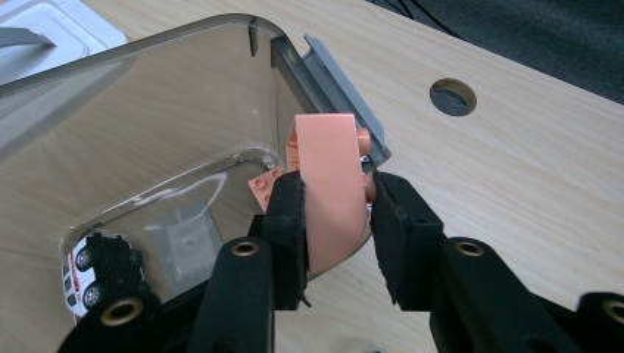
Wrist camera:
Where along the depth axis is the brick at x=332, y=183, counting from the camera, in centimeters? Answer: 9.3 centimeters
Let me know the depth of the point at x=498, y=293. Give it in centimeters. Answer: 5.3 centimeters
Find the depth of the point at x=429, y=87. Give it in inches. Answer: 13.4 inches
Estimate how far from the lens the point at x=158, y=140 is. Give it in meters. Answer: 0.252 meters
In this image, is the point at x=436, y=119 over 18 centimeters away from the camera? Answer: yep
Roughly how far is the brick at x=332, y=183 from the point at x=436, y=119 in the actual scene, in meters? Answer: 0.266 meters
